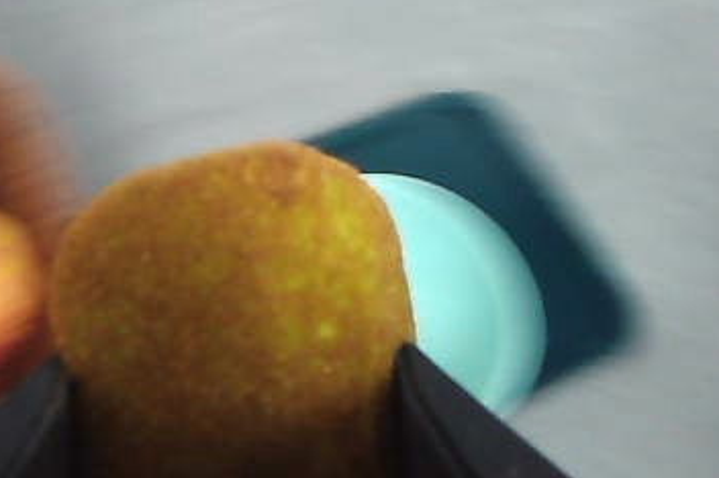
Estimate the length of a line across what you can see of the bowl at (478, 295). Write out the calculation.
Actual size ≈ 12.2 cm
Edges: (434, 184), (509, 413)
Size in pixels = √((509 - 434)² + (413 - 184)²) = 241 px
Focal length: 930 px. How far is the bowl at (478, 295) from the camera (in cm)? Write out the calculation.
Distance = focal length · actual size / size in pixels = 930 · 12.2 / 241 = 47.1 cm
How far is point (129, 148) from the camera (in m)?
0.480
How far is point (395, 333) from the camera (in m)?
0.115
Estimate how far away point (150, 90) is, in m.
0.500
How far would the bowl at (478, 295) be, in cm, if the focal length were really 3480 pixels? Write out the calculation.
Distance = focal length · actual size / size in pixels = 3480 · 12.2 / 241 = 176.2 cm
